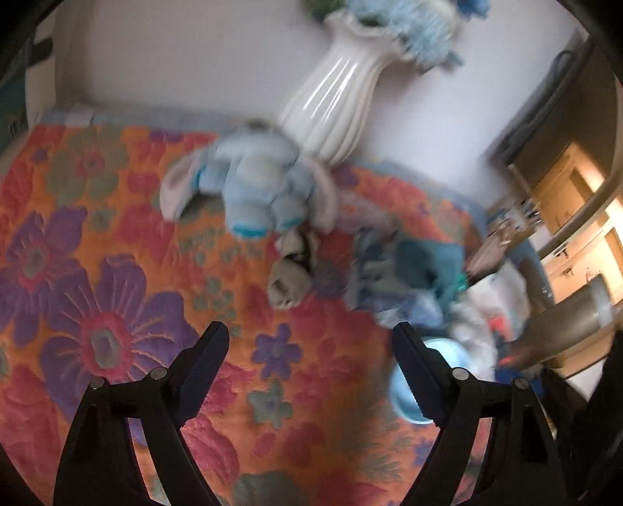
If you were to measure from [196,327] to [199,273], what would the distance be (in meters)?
0.036

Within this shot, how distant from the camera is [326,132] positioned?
19.0 cm

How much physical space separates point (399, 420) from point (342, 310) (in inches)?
3.99

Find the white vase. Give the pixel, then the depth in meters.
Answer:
(335, 101), 0.172 meters

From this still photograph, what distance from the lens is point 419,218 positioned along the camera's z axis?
1.013 feet

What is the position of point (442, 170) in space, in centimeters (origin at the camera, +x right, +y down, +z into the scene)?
(29.5, -19.7, 44.2)

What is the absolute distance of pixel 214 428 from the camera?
0.099 m

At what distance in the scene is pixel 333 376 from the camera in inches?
5.75

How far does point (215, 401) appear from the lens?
4.27 inches

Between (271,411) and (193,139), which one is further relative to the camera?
(193,139)

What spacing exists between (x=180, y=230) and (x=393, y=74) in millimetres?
341

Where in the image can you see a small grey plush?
[290,273]

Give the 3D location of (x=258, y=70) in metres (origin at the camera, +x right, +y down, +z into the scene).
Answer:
(-0.063, -0.238, 0.226)

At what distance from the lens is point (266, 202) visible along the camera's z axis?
0.146 m

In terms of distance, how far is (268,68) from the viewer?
0.226m

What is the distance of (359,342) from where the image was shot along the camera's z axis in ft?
0.553

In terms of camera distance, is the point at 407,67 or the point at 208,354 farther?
the point at 407,67

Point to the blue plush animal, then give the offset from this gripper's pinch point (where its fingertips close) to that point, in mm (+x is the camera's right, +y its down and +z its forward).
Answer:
(253, 183), offset (-36, -85, 18)

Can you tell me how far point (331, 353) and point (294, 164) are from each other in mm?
148

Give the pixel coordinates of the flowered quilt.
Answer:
(117,234)
